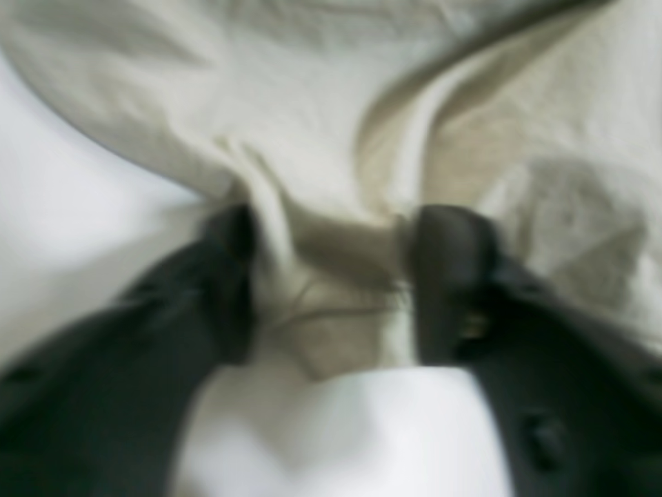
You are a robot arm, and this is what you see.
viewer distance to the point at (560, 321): 6.4 cm
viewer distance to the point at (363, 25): 11.3 cm
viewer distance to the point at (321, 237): 9.8 cm
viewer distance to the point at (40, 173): 10.5 cm
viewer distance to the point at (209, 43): 10.6 cm
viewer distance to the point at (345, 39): 11.2 cm
